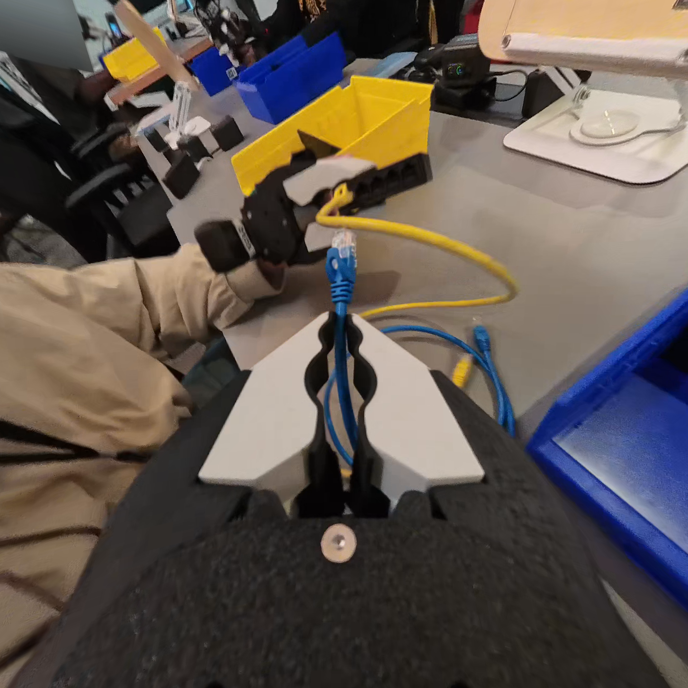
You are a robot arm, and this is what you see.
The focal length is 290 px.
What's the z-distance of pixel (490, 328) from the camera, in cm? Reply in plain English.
Seen from the camera, pixel (490, 328) lies at a depth of 31.0 centimeters.
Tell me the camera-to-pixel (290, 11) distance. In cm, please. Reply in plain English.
From the lens, pixel (290, 11) is about 112.3 centimeters away.
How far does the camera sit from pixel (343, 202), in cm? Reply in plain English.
Looking through the camera, pixel (343, 202) is about 25.1 centimeters away.
